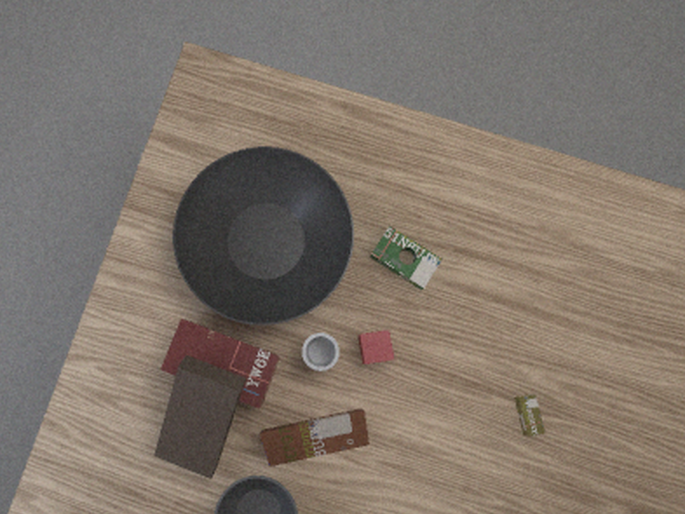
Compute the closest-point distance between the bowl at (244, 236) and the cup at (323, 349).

approximately 1.2 inches

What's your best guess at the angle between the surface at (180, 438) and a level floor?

approximately 37°

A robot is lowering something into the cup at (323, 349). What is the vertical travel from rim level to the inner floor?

approximately 1.9 inches

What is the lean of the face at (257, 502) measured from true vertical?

approximately 90°

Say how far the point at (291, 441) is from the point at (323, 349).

approximately 5.1 inches

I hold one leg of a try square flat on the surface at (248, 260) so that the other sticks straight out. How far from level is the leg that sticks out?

approximately 90°

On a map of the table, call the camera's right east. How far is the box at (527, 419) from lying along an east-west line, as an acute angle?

approximately 78°

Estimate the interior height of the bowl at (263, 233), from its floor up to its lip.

approximately 2.4 inches

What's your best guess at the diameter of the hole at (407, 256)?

approximately 1.0 inches

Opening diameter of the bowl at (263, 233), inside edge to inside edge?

approximately 9.3 inches

